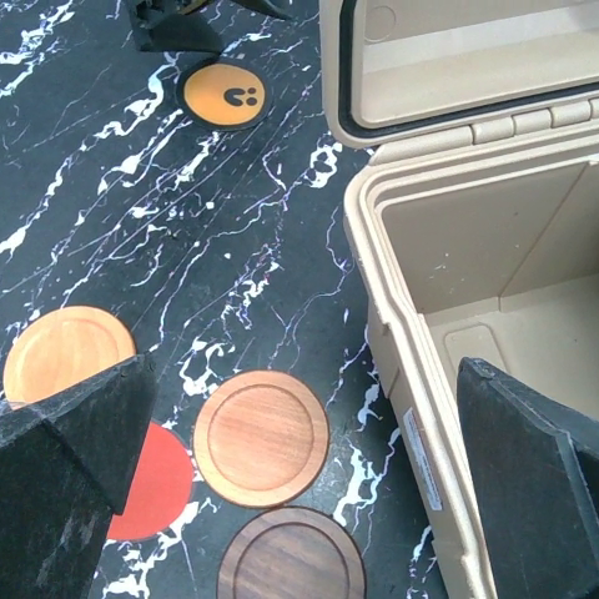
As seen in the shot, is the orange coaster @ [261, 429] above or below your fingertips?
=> In the shot, the orange coaster @ [261, 429] is below the fingertips.
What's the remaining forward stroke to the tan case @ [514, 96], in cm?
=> That'd be 14.0 centimetres.
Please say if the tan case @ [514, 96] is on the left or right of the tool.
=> Going by the photo, right.
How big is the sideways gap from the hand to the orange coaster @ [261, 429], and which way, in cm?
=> Just about 3.7 centimetres left.
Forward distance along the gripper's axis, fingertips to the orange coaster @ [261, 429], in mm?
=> 85 millimetres or so.
